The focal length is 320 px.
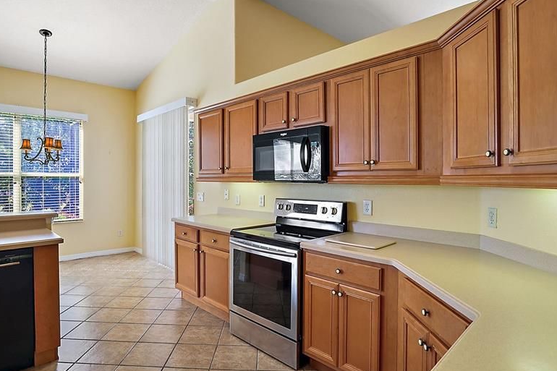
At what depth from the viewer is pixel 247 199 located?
3.64 metres

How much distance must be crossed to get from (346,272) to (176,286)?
2.33 m

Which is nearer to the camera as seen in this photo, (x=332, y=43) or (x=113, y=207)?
(x=332, y=43)

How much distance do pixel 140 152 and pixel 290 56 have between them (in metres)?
3.25

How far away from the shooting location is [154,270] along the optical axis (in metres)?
4.78

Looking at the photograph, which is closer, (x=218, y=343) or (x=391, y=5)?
(x=218, y=343)

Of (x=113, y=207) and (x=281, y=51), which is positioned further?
(x=113, y=207)

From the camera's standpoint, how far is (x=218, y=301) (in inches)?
119

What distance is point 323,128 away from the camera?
248 cm

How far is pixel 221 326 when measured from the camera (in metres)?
2.97

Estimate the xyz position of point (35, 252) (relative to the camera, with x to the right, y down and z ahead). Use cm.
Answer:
(-176, 49, 219)

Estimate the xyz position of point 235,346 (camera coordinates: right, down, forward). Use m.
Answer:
(-0.37, 1.34, 2.62)

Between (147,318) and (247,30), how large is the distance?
3339mm

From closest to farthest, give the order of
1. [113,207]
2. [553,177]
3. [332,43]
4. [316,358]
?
1. [553,177]
2. [316,358]
3. [332,43]
4. [113,207]

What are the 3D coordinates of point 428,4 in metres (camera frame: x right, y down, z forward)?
(1.52, -1.85, 3.38)

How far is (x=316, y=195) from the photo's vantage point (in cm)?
296

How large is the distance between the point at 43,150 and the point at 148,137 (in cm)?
162

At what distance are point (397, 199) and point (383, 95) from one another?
77 centimetres

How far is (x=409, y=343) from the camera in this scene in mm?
1675

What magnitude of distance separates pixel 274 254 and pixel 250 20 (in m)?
2.82

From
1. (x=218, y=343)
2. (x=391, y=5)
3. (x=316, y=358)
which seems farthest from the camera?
(x=391, y=5)

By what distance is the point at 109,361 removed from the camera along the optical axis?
7.69ft

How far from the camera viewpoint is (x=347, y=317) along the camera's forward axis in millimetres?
2025
